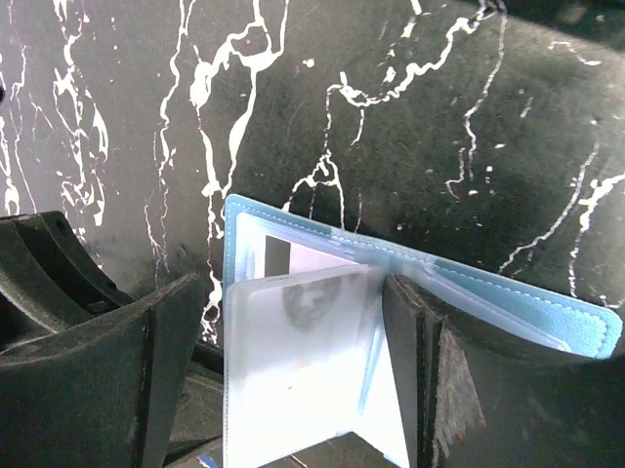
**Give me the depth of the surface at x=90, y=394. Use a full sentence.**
The range from the camera to the surface at x=90, y=394 is 7.0 cm.

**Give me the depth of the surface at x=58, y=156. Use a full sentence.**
The range from the camera to the surface at x=58, y=156 is 25.5 cm.

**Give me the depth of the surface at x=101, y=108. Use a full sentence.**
The range from the camera to the surface at x=101, y=108 is 21.5 cm.

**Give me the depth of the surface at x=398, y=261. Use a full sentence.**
The range from the camera to the surface at x=398, y=261 is 14.9 cm.

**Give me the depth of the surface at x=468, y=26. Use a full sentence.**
The range from the camera to the surface at x=468, y=26 is 11.4 cm.

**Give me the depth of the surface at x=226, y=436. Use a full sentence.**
The range from the camera to the surface at x=226, y=436 is 13.9 cm.

